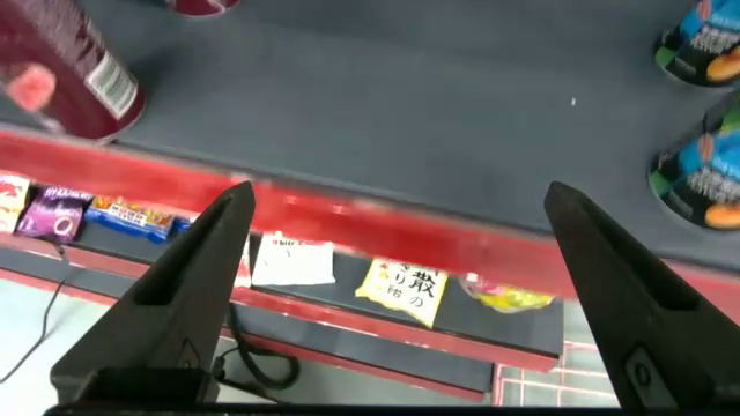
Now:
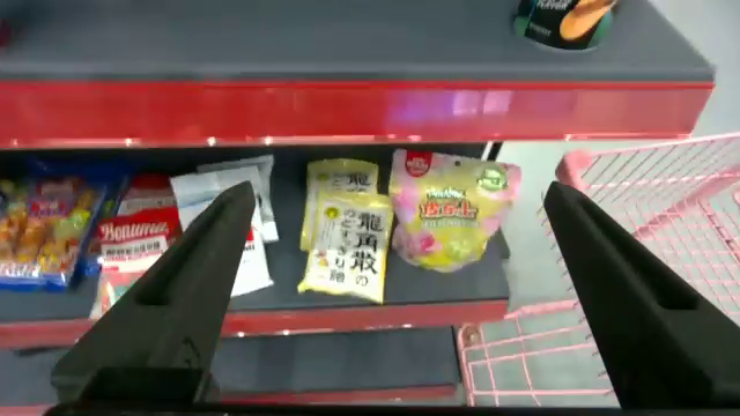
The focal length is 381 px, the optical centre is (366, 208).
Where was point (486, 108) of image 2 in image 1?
hidden
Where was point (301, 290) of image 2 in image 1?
[358, 295]
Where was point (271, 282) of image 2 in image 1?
[333, 280]
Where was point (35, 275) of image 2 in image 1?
[142, 223]
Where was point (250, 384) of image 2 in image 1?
[298, 337]
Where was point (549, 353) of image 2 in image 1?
[590, 389]
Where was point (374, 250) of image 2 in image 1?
[435, 274]
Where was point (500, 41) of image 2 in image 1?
[627, 197]
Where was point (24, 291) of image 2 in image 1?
[133, 234]
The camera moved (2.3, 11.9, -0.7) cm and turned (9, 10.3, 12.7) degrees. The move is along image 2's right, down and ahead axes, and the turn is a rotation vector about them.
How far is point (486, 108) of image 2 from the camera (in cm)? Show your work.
In image 1: hidden, so can't triangulate
Estimated depth ≈ 25.4 cm
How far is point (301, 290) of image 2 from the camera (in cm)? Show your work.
In image 1: (358, 295)
Lens distortion: small
With the camera's turn undone = (358, 295) rotated by (-9, -10.3, -12.7) degrees = (315, 370)
Disparity in y = 370 − 290 = 80 px
Pixels from centre = 370 − 208 = 162 px
Depth = (focal length × move down − pixels from centre × move ahead) / disparity = (381 × 11.9 − 162 × (-0.7)) / 80 = (4533.9 − (-113.4)) / 80 = 4647.3 / 80 = 58.1 cm
